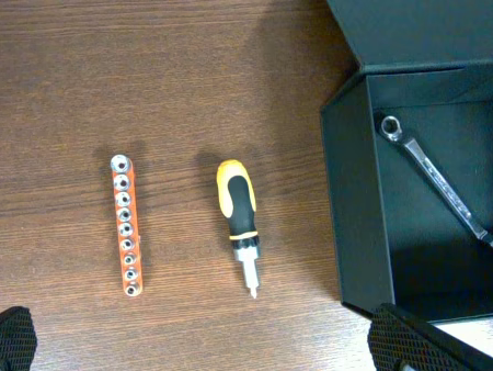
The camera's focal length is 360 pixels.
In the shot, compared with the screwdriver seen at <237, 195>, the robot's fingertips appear lower.
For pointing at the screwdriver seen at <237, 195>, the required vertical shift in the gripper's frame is down.
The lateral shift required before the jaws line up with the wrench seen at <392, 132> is 17.5cm to the right.
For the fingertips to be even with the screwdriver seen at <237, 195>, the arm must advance 19.4cm.
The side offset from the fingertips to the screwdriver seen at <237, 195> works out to 2.7cm to the right.
